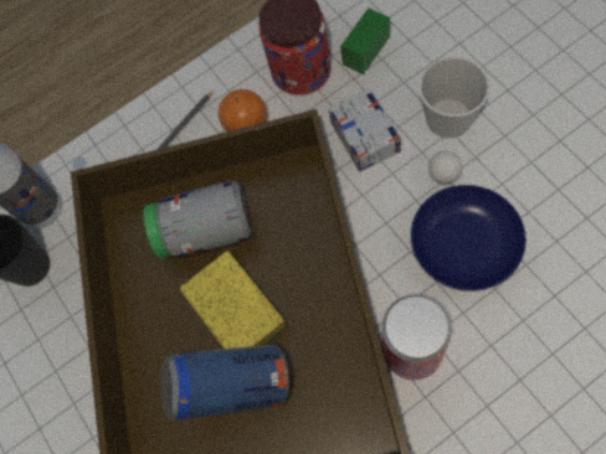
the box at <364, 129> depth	0.841 m.
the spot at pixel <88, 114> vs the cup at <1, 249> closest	The cup at <1, 249>.
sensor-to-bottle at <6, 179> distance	0.773 m.
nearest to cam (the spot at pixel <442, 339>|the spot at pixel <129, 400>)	The spot at pixel <442, 339>.
